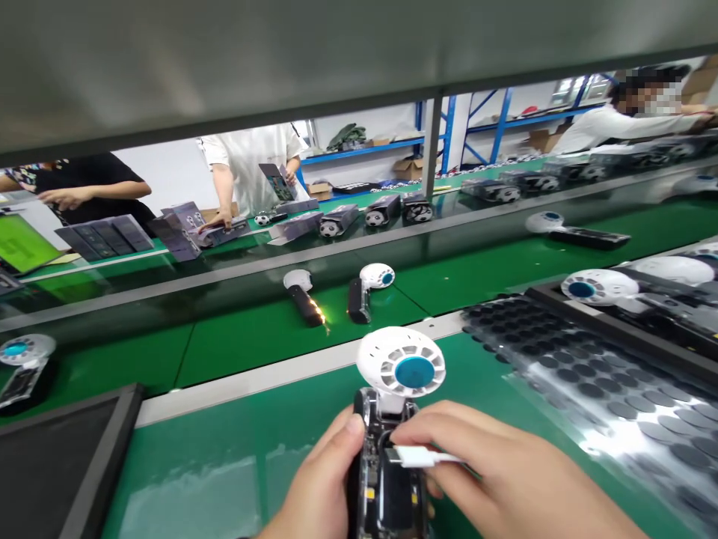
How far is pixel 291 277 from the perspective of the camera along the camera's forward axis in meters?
0.461

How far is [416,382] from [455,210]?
454.9cm

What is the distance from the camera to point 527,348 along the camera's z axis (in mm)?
327

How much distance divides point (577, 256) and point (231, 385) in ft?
2.280

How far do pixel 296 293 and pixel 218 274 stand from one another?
614 mm

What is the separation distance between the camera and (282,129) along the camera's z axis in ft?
3.325

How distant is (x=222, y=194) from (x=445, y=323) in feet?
3.266

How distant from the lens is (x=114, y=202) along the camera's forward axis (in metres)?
0.990

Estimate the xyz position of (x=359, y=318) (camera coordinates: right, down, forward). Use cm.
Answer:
(-0.2, 10.4, 38.1)

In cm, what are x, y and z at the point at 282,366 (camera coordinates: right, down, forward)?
(-10.7, 18.1, 31.4)

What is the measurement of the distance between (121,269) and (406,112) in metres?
3.579

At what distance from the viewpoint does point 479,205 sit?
1.092 meters

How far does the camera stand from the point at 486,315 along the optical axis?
15.02 inches

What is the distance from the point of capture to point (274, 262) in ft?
3.397

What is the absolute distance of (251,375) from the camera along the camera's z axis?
29.7 cm

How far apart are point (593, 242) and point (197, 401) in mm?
822

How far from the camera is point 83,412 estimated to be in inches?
9.17

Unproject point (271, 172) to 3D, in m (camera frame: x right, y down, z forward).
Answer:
(-0.353, -0.520, 0.901)
